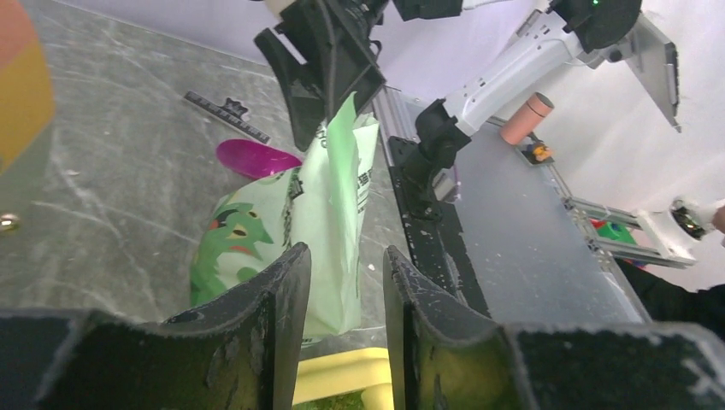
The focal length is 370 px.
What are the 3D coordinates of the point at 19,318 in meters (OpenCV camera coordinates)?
(-0.032, 0.010, 0.034)

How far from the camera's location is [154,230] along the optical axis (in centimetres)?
42.6

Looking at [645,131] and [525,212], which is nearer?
[525,212]

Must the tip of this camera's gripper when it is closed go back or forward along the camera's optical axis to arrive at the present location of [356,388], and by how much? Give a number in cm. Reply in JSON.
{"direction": "forward", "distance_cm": 15.4}

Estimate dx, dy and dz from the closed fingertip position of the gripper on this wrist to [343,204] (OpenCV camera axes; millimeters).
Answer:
(-4, -19, 60)

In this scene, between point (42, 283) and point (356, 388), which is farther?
point (42, 283)

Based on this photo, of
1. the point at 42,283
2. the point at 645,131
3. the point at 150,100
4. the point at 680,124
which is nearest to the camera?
the point at 42,283

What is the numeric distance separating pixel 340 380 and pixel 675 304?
42.21 inches

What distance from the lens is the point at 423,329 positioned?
6.9 cm

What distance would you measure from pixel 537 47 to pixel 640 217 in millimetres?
746

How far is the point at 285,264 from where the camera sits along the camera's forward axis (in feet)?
0.380

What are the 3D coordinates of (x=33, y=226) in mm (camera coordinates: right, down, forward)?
(-335, 20, 373)

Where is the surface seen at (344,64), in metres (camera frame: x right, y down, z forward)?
(-0.015, -0.130, 0.334)

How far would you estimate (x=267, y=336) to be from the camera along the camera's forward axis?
8.4 centimetres

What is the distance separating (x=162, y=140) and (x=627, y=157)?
1.977 metres

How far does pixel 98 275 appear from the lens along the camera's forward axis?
372 mm

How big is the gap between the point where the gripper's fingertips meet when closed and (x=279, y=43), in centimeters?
28.9

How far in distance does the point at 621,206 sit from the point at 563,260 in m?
1.711

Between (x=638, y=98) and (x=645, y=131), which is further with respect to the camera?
(x=645, y=131)

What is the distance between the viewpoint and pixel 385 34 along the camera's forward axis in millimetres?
777

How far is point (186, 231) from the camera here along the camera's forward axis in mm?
443

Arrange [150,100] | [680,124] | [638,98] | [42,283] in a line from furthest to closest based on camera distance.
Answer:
[638,98]
[680,124]
[150,100]
[42,283]

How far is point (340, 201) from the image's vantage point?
21.0cm

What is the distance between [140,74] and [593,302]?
89.8 cm

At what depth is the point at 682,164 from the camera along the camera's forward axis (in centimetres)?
182.7

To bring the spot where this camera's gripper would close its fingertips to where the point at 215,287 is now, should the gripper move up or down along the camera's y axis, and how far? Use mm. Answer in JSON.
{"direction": "down", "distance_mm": 58}

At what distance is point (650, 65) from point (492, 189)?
0.397 m
